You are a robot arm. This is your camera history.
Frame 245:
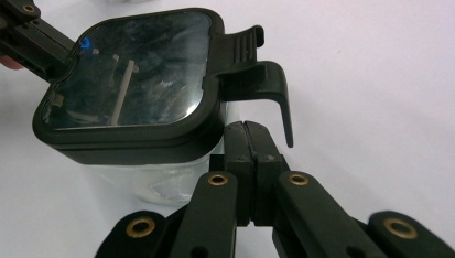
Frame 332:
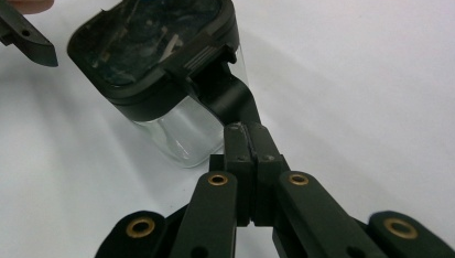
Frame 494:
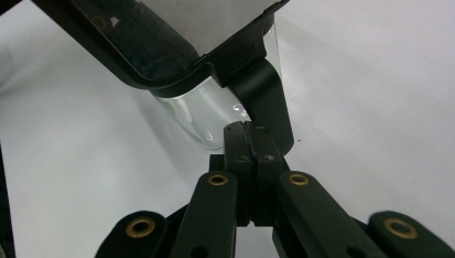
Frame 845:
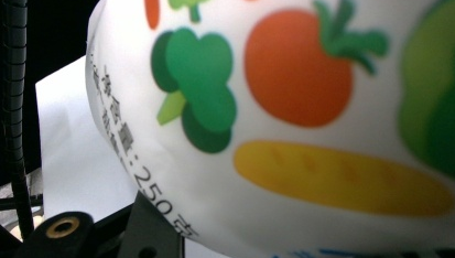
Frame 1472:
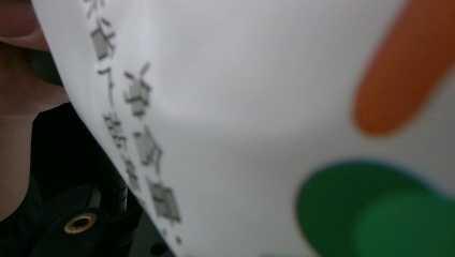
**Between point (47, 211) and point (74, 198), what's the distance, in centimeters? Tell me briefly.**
Looks like 2.7 cm.

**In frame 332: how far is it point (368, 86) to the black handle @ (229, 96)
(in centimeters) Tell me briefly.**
roughly 12.5 cm

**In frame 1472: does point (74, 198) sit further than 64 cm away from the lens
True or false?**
false

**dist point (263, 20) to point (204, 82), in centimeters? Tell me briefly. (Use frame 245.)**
Roughly 19.2 cm.

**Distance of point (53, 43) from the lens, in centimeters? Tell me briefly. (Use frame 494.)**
Close to 30.5 cm.

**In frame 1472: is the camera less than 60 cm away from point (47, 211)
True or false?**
true

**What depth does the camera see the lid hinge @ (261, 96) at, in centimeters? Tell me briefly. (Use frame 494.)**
Depth: 9.6 cm.

